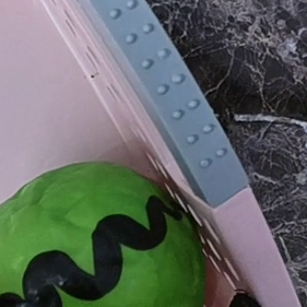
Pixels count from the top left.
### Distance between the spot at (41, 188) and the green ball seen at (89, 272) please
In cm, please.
3.0 centimeters

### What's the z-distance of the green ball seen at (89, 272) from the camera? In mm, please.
90 millimeters

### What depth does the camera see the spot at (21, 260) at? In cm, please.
9.1 centimeters

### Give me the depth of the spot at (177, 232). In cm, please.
10.7 centimeters

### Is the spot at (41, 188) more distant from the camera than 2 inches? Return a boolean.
true

